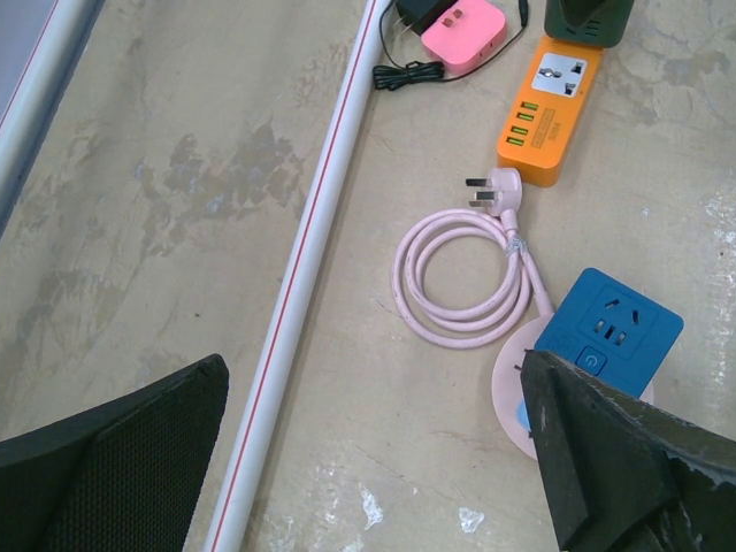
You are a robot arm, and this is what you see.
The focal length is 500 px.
If this picture were projected onto a translucent screen, which side would the orange power strip be on for someone watching from behind it: right or left? Answer: left
In the camera's view, shifting the gripper which way, left or right, would widen the sideways gap to the orange power strip? Answer: left
